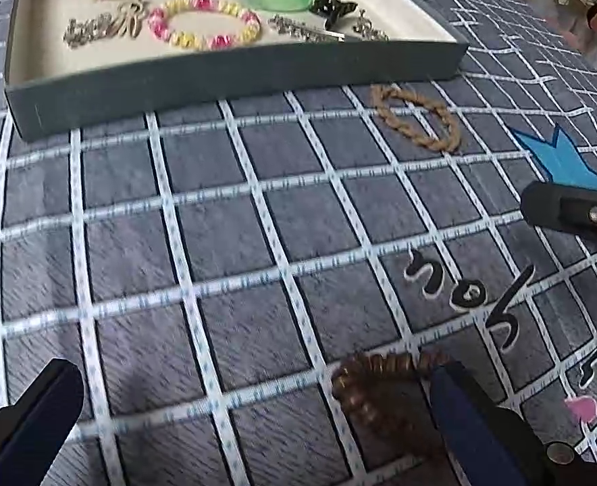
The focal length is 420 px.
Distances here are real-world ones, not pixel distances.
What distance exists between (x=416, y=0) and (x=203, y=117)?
213 millimetres

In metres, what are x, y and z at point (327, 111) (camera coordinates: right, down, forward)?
(0.017, -0.073, 0.224)

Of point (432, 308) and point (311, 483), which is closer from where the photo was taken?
point (311, 483)

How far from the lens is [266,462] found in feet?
0.405

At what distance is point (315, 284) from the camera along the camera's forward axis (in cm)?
16.4

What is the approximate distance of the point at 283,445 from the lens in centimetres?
12.8

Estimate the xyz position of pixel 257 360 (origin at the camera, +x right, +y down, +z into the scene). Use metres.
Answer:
(-0.014, 0.041, 0.142)

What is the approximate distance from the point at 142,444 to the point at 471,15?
1.590ft

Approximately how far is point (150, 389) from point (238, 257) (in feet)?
0.201

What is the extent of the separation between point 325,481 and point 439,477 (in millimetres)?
45

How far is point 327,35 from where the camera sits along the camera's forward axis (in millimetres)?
261

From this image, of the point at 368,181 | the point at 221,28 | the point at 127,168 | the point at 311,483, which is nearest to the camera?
the point at 311,483

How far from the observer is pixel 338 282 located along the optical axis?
6.57 inches

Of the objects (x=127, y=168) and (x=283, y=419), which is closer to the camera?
(x=283, y=419)

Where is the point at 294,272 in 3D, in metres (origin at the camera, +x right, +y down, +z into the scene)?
(-0.001, 0.011, 0.165)

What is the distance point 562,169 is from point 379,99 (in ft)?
0.502

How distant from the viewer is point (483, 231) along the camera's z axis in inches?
8.00

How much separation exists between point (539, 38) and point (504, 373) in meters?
0.470

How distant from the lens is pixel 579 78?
0.394 metres

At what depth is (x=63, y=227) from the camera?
151mm

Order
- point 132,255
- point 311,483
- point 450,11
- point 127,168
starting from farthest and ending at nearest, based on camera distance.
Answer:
point 450,11, point 127,168, point 132,255, point 311,483

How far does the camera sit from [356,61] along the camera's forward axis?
0.227m

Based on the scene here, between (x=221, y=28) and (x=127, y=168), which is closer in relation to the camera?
(x=127, y=168)
